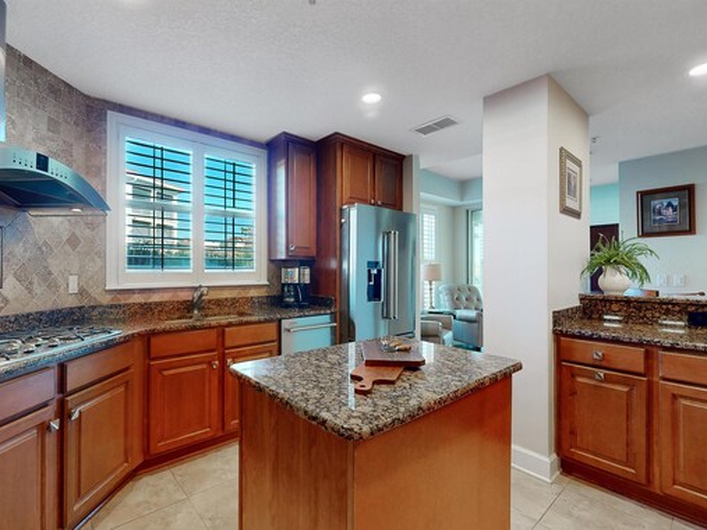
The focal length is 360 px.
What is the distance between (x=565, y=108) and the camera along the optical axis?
2.58 metres

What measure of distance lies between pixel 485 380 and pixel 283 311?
6.67ft

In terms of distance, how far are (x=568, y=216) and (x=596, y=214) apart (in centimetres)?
425

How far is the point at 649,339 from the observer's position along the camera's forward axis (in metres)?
2.04

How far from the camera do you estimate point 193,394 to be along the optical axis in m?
2.29

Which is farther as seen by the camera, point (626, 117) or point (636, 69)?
point (626, 117)

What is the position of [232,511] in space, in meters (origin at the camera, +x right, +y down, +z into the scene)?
(-0.65, 1.30, 1.85)

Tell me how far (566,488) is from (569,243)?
1519mm

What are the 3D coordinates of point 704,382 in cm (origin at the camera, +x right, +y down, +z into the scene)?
(169, 57, 190)

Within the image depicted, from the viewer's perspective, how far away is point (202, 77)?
219 cm

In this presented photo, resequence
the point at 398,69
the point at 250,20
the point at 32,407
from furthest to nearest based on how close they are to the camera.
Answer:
the point at 398,69 > the point at 250,20 > the point at 32,407

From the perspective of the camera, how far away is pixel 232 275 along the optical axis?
3166 millimetres

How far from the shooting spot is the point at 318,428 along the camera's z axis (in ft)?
3.18

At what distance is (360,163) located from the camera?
3520 mm

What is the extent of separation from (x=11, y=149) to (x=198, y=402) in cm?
175

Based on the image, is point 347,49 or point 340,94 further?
point 340,94

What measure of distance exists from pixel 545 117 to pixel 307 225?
199cm

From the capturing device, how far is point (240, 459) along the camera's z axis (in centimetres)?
127

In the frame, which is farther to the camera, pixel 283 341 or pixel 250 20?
pixel 283 341

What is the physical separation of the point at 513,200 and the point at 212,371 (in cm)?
233

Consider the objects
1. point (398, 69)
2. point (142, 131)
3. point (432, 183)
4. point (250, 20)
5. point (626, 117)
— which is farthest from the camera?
point (432, 183)

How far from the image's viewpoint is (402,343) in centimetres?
156

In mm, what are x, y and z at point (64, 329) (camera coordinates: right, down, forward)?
(-1642, 368, 1901)
